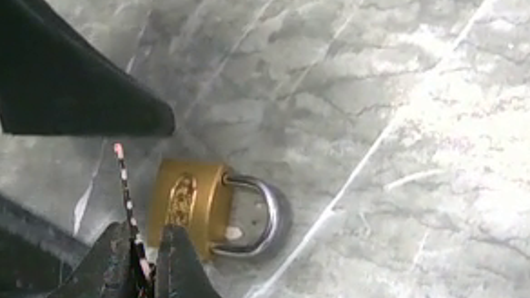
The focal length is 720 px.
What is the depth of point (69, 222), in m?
0.336
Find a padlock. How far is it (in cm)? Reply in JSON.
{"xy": [193, 191], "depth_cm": 27.5}
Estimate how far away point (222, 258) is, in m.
0.276
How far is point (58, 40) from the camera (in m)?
0.279
